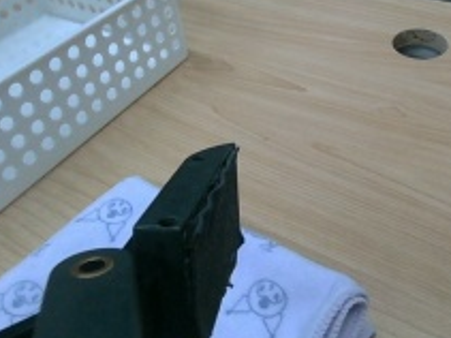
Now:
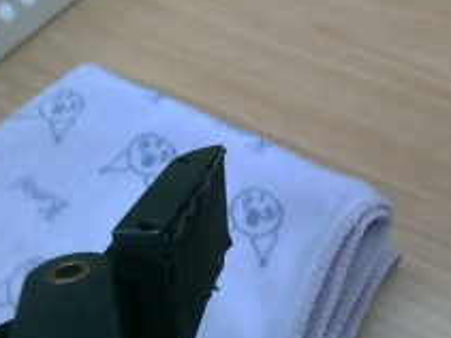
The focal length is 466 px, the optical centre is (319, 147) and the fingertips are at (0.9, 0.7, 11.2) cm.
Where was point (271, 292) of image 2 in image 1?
out of view
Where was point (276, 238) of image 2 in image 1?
[282, 318]
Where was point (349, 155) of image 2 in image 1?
[337, 251]
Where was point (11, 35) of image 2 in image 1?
[66, 147]
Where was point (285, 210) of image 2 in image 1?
[288, 297]
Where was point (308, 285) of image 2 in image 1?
out of view
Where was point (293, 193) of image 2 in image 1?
[295, 283]
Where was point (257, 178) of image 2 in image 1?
[267, 272]
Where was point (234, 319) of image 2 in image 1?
out of view
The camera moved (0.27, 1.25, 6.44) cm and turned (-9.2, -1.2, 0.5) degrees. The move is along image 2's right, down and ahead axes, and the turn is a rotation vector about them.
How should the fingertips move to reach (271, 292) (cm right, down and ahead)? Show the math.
Match in image 1: out of view, so can't triangulate
Estimated depth ≈ 14.9 cm
Right of the camera = (x - centre x) * depth / focal length = (271 - 319) * 14.9 / 466 = -1.5 cm
Down from the camera = (y - centre y) * depth / focal length = (292 - 147) * 14.9 / 466 = 4.6 cm
From the fingertips = (right, down, depth) - fingertips = (-1.5, 4.6, 14.9) - (0.9, 0.7, 11.2) = (-2.4, 3.9, 3.7) cm
Would closing now pinch that exact spot? no
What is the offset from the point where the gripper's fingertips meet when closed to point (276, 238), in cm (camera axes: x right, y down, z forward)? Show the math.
Match in image 1: (282, 318)
Lens distortion: small
Without the rotation = (282, 318) rotated by (9.2, 1.2, -0.5) degrees = (294, 237)
Shift in x = 294 - 276 = 18 px
Pixels from centre = 294 - 319 = -25 px
Depth = (focal length * move right - pixels from centre * move ahead) / shift = (466 * 0.27 - (-25) * 6.44) / 18 = (125.82 - (-161)) / 18 = 286.82 / 18 = 15.9 cm
Right of the camera = (x - centre x) * depth / focal length = (276 - 319) * 15.9 / 466 = -1.5 cm
Down from the camera = (y - centre y) * depth / focal length = (238 - 147) * 15.9 / 466 = 3.1 cm
From the fingertips = (right, down, depth) - fingertips = (-1.5, 3.1, 15.9) - (0.9, 0.7, 11.2) = (-2.4, 2.4, 4.7) cm
Would closing now pinch that exact spot? no
